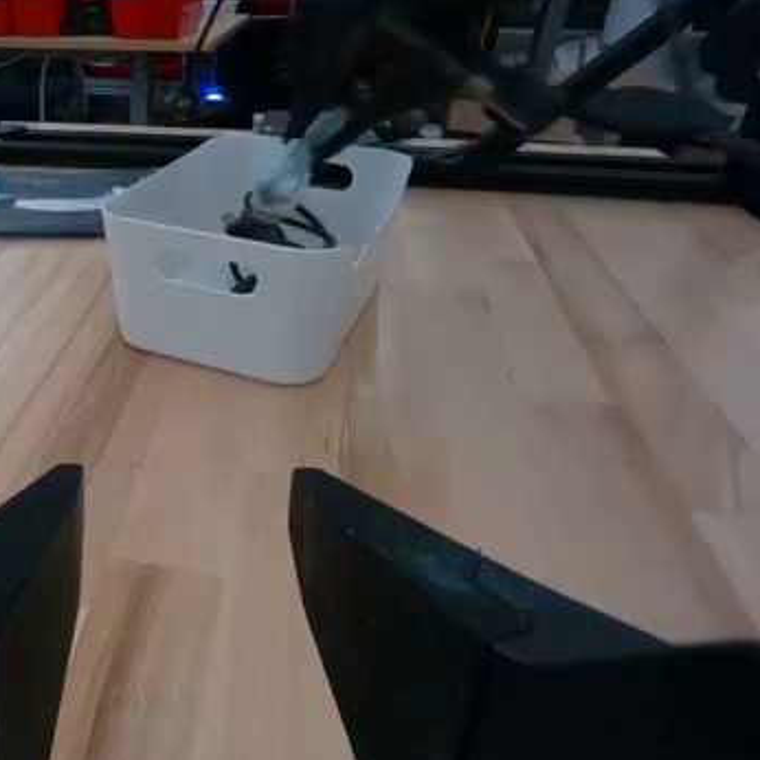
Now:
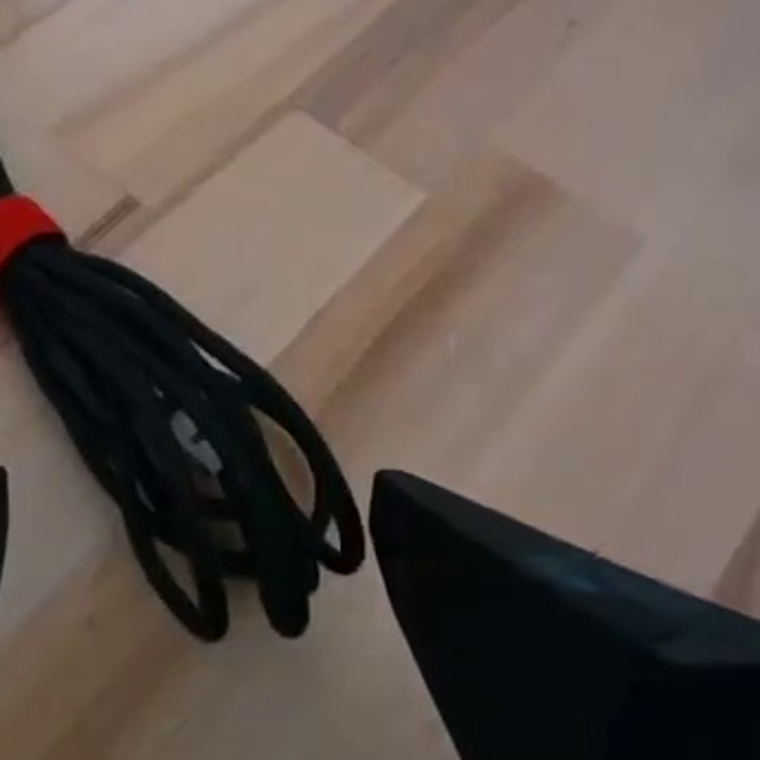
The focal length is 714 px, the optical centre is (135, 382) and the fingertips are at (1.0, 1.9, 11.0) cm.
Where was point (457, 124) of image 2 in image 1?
[89, 553]
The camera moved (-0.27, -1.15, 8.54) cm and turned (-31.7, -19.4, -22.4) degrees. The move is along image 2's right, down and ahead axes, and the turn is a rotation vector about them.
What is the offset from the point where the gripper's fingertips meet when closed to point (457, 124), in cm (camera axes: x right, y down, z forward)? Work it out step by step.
In image 1: (89, 553)
Lens distortion: small
Without the rotation = (89, 553) rotated by (31.7, 19.4, 22.4) degrees = (354, 171)
Disparity in x = 354 - 457 = -103 px
Pixels from centre = 354 - 135 = 219 px
Depth = (focal length · move right - pixels from centre · move ahead) / disparity = (714 · (-0.27) - 219 · 8.54) / (-103) = (-192.78 - 1870.26) / (-103) = -2063.04 / (-103) = 20.0 cm
Right of the camera = (x - centre x) · depth / focal length = (457 - 135) · 20.0 / 714 = 9.0 cm
Down from the camera = (y - centre y) · depth / focal length = (124 - 382) · 20.0 / 714 = -7.2 cm
From the fingertips = (right, down, depth) - fingertips = (9.0, -7.2, 20.0) - (1.0, 1.9, 11.0) = (8.0, -9.1, 9.0) cm
Between the fingers? no
